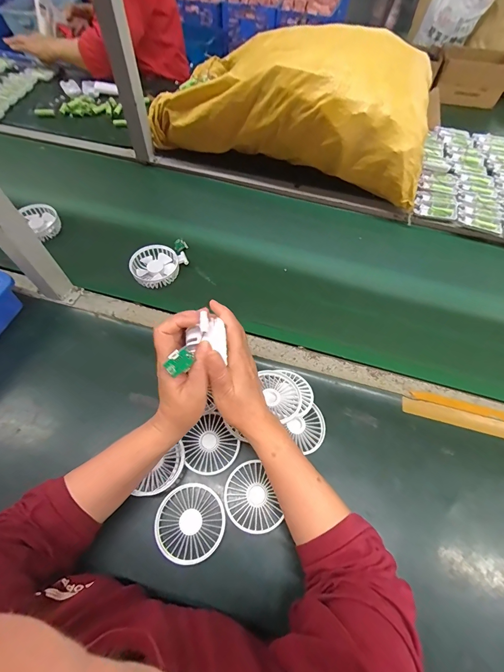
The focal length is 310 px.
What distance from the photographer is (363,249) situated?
68.4cm

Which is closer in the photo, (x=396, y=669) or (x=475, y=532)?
(x=396, y=669)

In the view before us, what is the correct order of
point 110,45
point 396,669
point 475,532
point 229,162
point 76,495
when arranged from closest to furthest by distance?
point 396,669
point 76,495
point 475,532
point 110,45
point 229,162

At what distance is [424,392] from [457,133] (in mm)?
843

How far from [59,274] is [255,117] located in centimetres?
51.6

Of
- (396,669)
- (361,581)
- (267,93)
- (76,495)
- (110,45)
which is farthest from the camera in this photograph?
(267,93)

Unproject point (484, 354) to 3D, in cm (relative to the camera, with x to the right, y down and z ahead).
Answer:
(44.4, 3.6, 59.4)

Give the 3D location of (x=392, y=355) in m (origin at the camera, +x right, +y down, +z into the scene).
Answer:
(0.302, 0.042, 0.666)

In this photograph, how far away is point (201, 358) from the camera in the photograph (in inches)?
12.94

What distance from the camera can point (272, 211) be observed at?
2.259 ft

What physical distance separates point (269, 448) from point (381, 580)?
0.533 ft

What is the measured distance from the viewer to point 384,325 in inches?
26.43

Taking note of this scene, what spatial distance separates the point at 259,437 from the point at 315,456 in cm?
14.1

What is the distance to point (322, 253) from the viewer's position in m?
0.697

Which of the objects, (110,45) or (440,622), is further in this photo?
(110,45)

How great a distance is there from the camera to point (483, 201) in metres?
0.724

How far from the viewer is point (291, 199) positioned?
68.9 cm

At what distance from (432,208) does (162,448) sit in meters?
0.757

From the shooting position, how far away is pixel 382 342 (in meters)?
0.672

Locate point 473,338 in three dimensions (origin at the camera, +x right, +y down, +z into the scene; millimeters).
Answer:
(429, 4, 604)

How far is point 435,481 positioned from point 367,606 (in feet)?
0.751

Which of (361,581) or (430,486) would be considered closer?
(361,581)

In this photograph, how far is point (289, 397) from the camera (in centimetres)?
45.6
